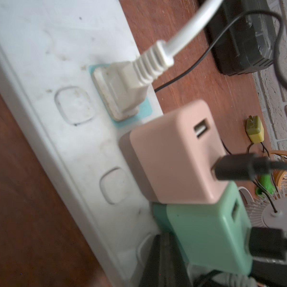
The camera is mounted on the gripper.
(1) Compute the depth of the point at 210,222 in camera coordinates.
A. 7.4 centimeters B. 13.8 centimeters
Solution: A. 7.4 centimeters
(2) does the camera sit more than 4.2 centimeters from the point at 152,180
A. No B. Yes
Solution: B. Yes
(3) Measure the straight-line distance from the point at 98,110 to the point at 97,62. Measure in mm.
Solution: 26 millimeters.
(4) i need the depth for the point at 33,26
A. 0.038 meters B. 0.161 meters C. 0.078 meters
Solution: C. 0.078 meters
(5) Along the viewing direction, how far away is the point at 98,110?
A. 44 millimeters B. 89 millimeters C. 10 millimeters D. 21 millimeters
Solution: B. 89 millimeters
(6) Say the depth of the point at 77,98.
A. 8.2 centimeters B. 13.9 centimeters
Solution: A. 8.2 centimeters
